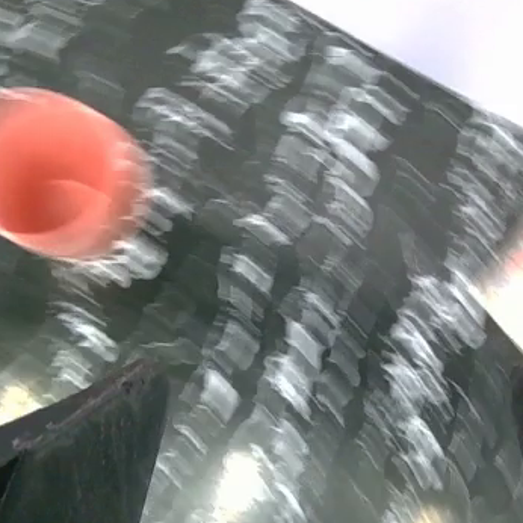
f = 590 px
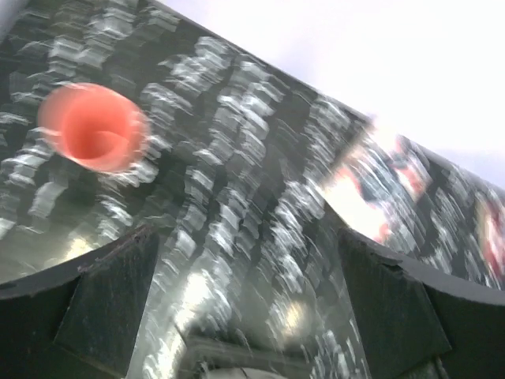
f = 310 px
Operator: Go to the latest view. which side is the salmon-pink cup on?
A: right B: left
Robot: B
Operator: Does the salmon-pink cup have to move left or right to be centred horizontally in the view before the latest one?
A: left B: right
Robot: B
